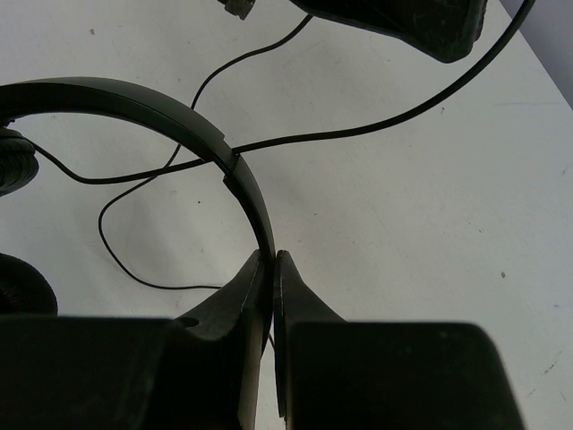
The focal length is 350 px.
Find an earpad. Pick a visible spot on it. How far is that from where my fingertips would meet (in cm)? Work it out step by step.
Where the fingertips would meet: pixel (271, 259), depth ≈ 14.9 cm
Earpad: pixel (19, 163), depth ≈ 12.8 cm
Forward = object depth - fingertip depth = 12.8 - 14.9 = -2.1 cm
Right of the fingertips ≈ -9.3 cm
Down from the fingertips ≈ -3.8 cm
Total distance = √(forward² + right² + down²) = √((-2.1)² + (-9.3)² + (-3.8)²) = 10.3 cm
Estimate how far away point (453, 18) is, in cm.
12.4
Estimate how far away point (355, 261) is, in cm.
37.5
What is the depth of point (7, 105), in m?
0.104
